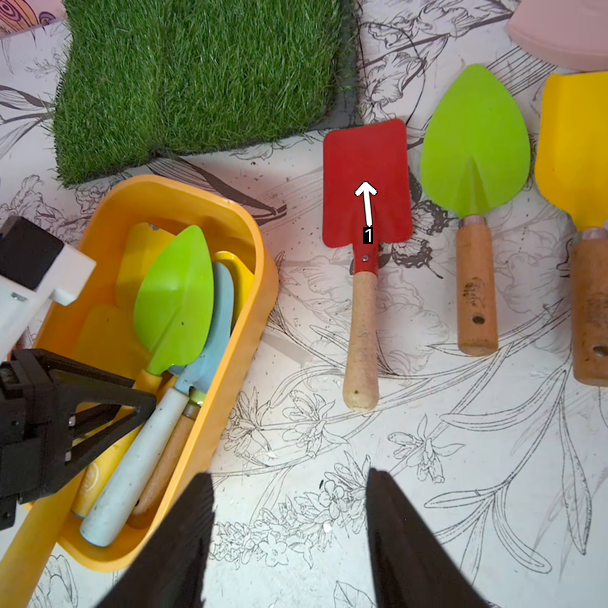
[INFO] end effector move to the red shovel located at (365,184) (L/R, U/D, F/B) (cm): 5.7 to the right, 4.3 up, 21.3 forward
